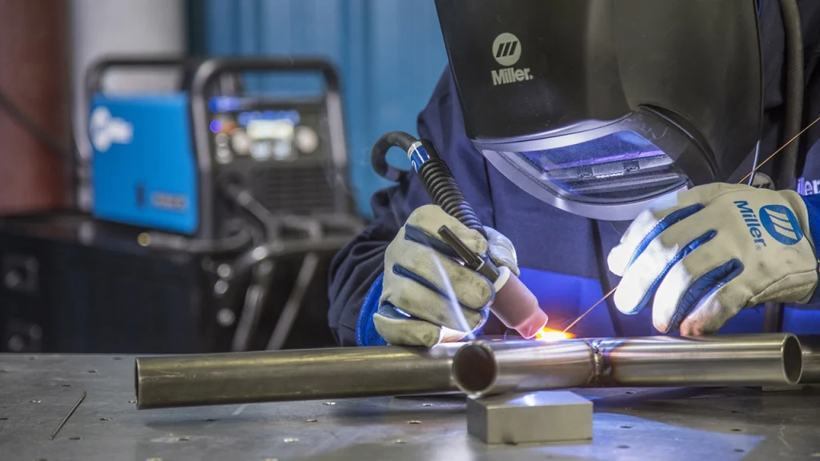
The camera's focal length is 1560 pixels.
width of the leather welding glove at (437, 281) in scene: 0.13 meters
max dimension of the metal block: 0.10 meters
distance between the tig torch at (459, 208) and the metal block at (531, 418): 0.23 meters
